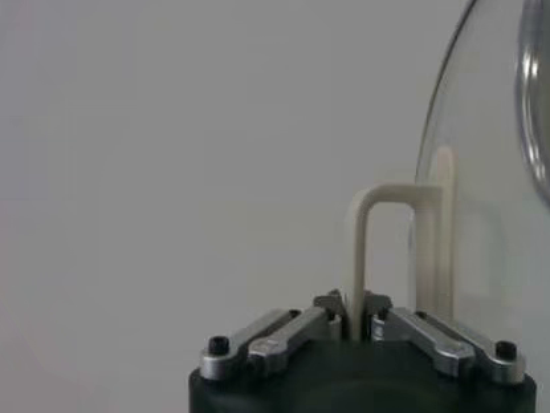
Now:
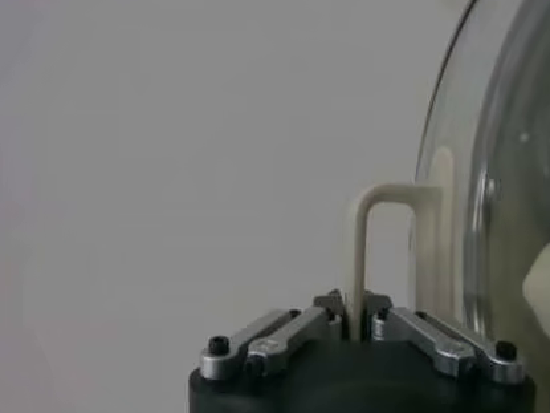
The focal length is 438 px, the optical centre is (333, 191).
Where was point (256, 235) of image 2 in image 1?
[321, 96]
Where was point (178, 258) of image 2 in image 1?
[253, 113]
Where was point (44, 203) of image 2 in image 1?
[140, 65]
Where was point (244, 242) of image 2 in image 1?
[311, 101]
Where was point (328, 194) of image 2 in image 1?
[385, 64]
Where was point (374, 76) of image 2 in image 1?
out of view
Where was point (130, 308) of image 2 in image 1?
[211, 152]
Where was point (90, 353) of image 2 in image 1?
[177, 187]
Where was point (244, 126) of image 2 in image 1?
[313, 6]
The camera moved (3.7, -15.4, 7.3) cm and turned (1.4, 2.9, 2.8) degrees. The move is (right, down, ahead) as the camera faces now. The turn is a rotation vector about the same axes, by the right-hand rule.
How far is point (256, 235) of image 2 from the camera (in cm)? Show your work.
Same point in image 1: (321, 96)
Lens distortion: small
Without the rotation = (321, 96) rotated by (-1.4, -2.9, -2.8) degrees = (295, 108)
Parallax in y = 108 - 235 = -127 px
Pixels from centre = 108 - 191 = -83 px
Depth = (focal length * move down - pixels from centre * move ahead) / parallax = (438 * (-15.4) - (-83) * 7.3) / (-127) = (-6745.2 - (-605.9)) / (-127) = -6139.3 / (-127) = 48.3 cm
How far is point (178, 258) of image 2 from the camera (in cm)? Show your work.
Same point in image 1: (253, 113)
Lens distortion: small
Without the rotation = (253, 113) rotated by (-1.4, -2.9, -2.8) degrees = (227, 128)
Parallax in y = 128 - 258 = -130 px
Pixels from centre = 128 - 191 = -63 px
Depth = (focal length * move down - pixels from centre * move ahead) / parallax = (438 * (-15.4) - (-63) * 7.3) / (-130) = (-6745.2 - (-459.9)) / (-130) = -6285.3 / (-130) = 48.3 cm
